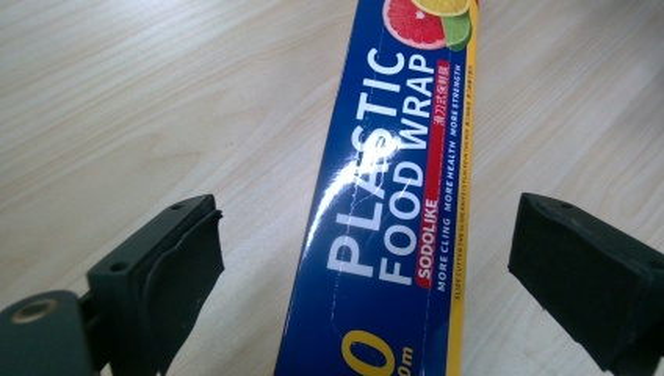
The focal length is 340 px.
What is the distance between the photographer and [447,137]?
11.7 cm

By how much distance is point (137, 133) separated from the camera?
16.3cm

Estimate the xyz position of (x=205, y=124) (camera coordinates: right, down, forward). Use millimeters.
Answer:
(-63, -32, 168)

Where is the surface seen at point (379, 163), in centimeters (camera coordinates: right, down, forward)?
(1.6, -0.8, 11.2)

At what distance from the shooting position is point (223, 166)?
0.531 feet

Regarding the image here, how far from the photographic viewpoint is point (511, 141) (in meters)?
0.18

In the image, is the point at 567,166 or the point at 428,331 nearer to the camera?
the point at 428,331

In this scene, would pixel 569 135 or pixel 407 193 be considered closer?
pixel 407 193

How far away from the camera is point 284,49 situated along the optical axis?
18.8 centimetres

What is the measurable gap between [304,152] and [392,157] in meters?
0.07

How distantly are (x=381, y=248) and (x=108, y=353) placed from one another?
0.230 feet

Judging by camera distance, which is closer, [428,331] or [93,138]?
[428,331]

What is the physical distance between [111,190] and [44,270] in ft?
0.13

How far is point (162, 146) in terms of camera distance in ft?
0.53

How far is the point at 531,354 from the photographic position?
5.84 inches

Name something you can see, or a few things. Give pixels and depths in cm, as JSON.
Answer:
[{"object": "box", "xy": [392, 204], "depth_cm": 10.8}]

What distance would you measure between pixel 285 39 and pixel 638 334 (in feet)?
0.61

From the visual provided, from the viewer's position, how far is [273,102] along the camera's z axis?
176 millimetres
